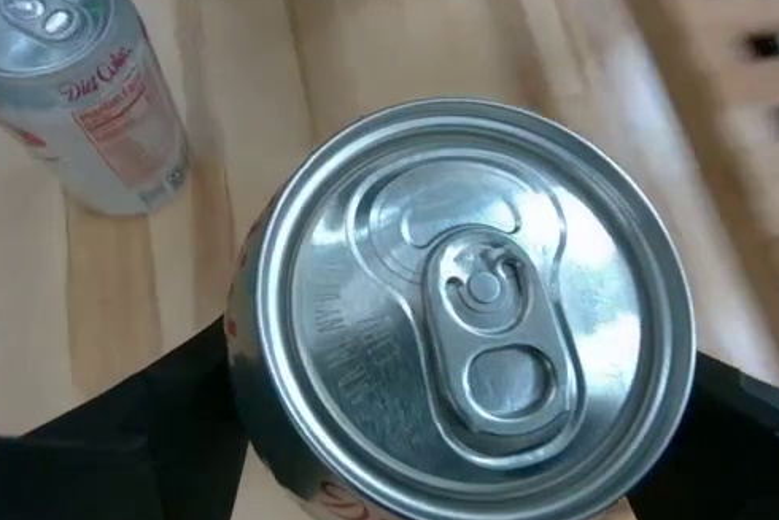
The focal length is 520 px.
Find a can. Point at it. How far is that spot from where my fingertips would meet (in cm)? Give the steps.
Where the fingertips would meet: pixel (436, 335), depth ≈ 10.9 cm
Can: pixel (37, 23), depth ≈ 17.2 cm
Ahead = object depth - fingertip depth = 17.2 - 10.9 = 6.3 cm
Right of the fingertips ≈ -12.8 cm
Down from the fingertips ≈ -9.4 cm
Straight-line distance = √(ahead² + right² + down²) = √(6.3² + (-12.8)² + (-9.4)²) = 17.1 cm
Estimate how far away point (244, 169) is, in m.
0.30
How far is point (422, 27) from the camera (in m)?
0.35
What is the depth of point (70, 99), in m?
0.18
